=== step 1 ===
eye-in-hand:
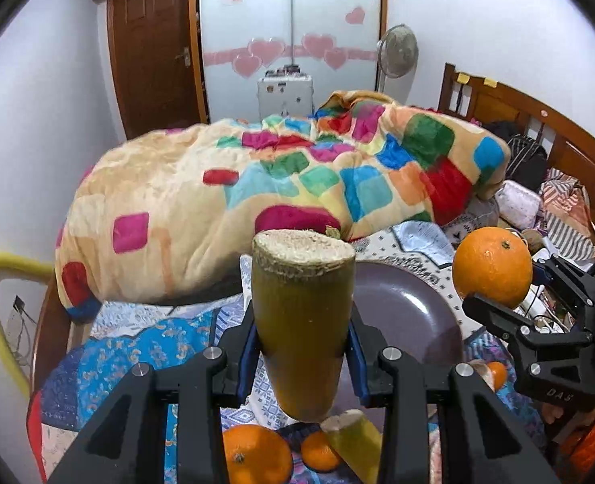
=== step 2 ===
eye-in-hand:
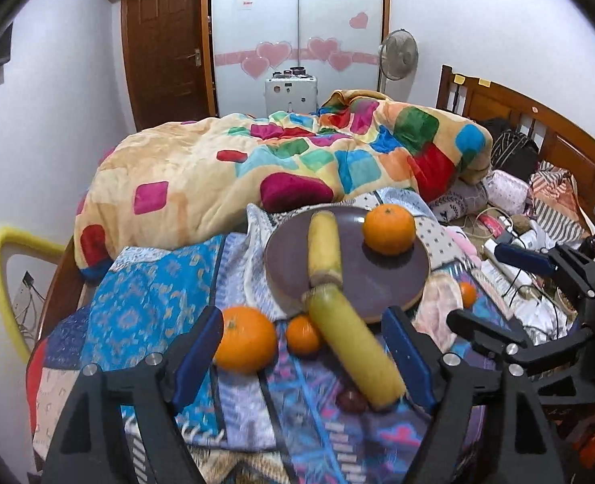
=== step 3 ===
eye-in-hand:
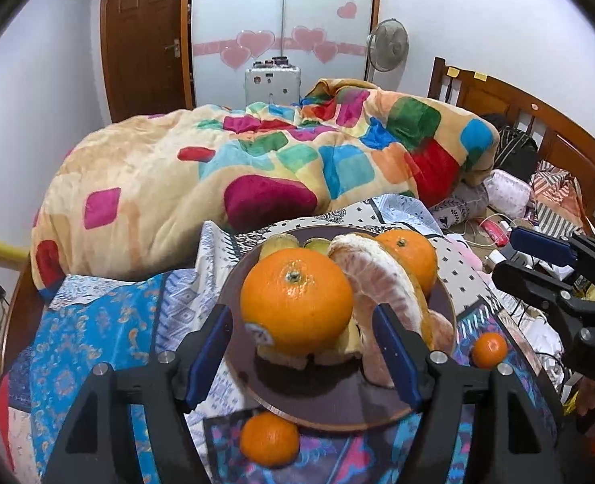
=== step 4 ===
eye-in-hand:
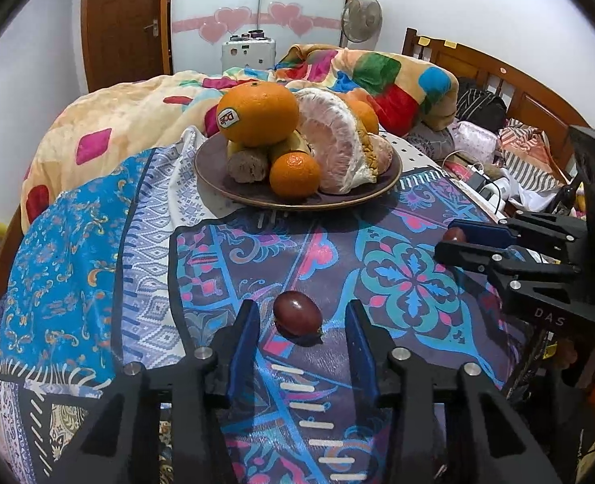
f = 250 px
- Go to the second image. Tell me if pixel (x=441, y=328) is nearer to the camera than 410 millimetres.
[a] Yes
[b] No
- a
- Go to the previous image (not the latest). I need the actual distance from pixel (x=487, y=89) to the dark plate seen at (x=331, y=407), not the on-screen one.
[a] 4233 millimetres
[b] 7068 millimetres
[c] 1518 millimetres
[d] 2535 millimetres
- c
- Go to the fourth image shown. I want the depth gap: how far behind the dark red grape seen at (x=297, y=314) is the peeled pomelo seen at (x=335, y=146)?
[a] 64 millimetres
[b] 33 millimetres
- a
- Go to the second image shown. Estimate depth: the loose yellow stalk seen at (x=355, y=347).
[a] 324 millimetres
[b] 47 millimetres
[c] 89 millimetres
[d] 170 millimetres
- d
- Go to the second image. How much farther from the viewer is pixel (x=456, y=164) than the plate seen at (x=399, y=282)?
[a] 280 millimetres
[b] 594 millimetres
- a
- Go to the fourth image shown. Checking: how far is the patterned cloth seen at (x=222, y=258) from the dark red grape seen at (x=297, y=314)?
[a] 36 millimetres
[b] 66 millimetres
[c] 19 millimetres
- b
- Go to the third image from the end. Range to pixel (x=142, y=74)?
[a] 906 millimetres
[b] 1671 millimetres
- b
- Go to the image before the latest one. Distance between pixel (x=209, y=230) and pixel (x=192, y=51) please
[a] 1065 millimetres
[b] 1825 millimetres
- b
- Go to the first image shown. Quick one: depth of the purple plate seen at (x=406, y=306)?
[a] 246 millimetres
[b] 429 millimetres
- a
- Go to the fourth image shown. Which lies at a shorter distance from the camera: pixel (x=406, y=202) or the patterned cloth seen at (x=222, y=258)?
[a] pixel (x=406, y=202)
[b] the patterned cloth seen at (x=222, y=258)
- b
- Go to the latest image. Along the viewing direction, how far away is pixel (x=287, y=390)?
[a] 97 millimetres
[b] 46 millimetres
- a
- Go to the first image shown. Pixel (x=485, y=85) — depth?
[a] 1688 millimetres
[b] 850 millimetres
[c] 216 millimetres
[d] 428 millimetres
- b
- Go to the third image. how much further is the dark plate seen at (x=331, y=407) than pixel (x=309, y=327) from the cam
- 21 millimetres.
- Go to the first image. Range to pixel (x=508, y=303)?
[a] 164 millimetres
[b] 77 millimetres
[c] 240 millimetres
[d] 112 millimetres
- d
